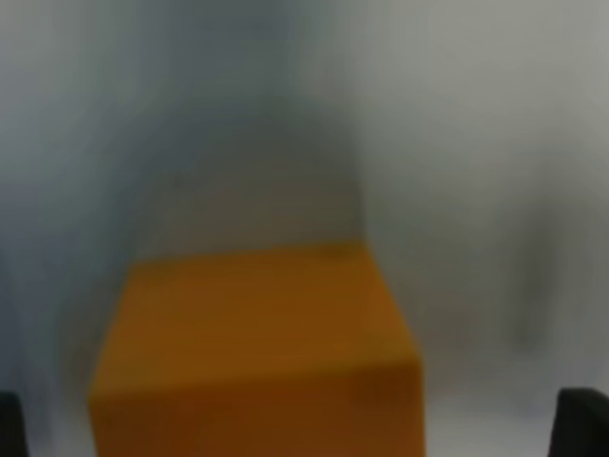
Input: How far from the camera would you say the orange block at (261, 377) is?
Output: Roughly 9.7 centimetres.
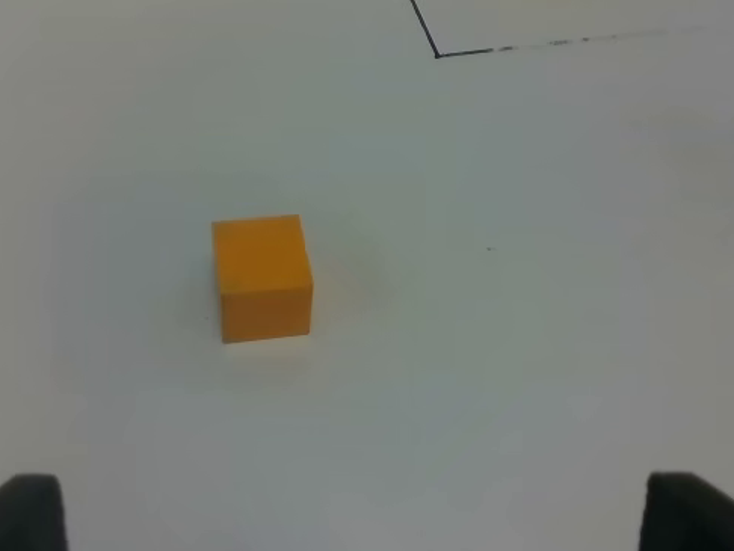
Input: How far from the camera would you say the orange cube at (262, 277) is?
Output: Roughly 38.3 centimetres.
